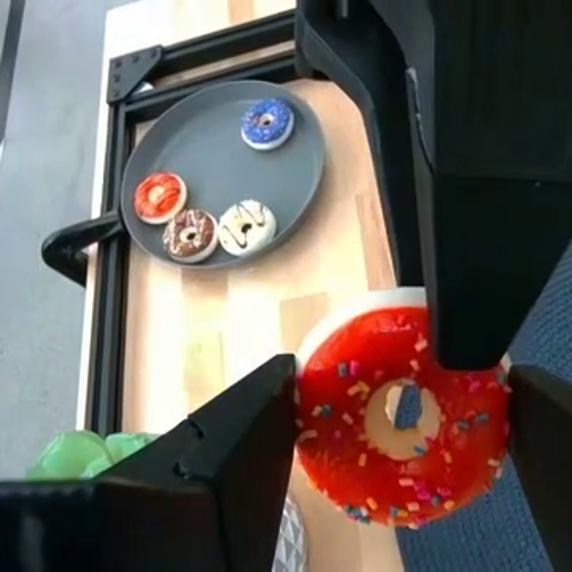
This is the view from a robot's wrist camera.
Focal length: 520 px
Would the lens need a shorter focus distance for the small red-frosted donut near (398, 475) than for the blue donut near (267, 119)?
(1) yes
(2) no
(1) yes
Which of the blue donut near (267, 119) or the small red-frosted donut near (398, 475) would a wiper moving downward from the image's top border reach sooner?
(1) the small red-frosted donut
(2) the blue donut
(2) the blue donut
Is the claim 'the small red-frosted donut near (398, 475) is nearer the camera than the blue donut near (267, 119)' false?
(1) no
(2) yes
(1) no
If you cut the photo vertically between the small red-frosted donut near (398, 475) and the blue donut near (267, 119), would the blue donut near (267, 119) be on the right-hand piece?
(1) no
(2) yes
(1) no
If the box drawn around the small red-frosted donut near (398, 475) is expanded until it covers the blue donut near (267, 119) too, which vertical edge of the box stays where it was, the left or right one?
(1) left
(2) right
(2) right
